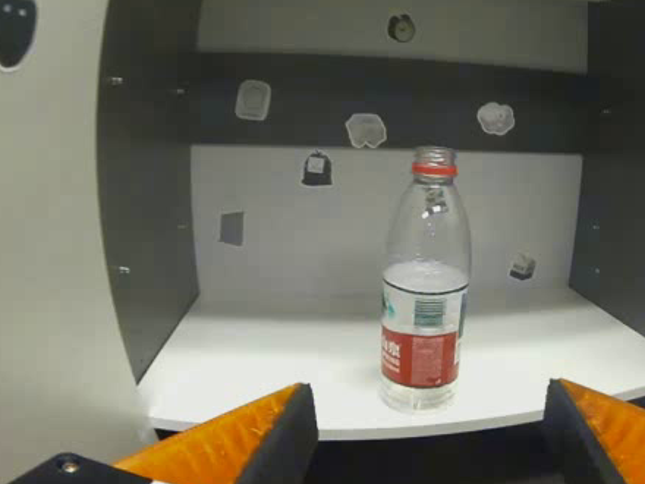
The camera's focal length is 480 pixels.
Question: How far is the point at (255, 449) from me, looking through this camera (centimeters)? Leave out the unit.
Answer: 11.8

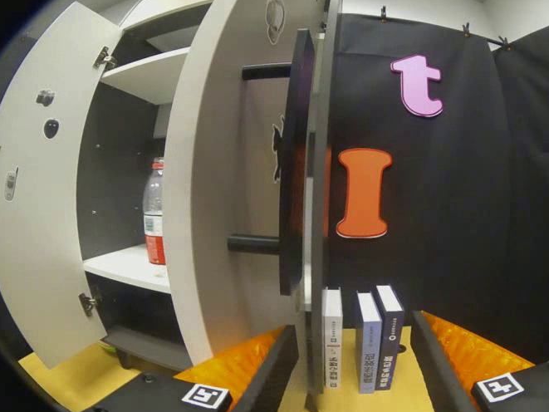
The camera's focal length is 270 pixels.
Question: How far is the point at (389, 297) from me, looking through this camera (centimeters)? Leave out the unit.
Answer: 51.2

